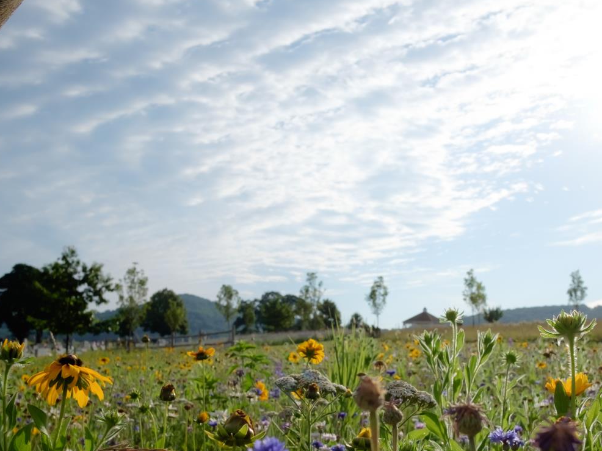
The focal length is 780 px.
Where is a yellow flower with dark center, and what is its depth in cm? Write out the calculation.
Position in the image: (69, 381)
Endpoints: (24, 378), (112, 382)
Size in pixels = sqrt((112 - 24)^2 + (382 - 378)^2) = 88 px
Actual size ≈ 6.8 cm
Distance from the camera = focal length * actual size / size in pixels = 780 * 6.8 / 88 = 60.3 cm
